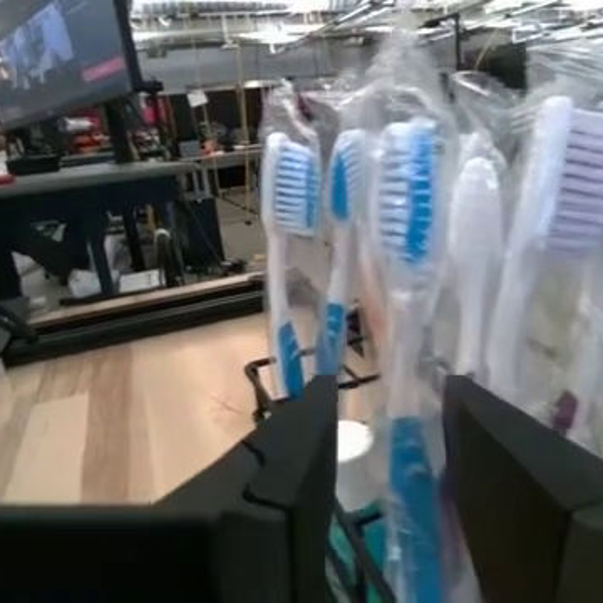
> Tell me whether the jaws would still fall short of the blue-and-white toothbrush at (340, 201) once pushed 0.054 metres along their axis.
Yes.
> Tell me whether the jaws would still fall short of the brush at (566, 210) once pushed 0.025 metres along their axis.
No.
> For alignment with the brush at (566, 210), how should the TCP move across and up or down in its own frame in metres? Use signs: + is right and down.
(0.034, -0.035)
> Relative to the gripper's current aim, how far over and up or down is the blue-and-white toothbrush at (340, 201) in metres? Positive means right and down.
(-0.010, -0.025)
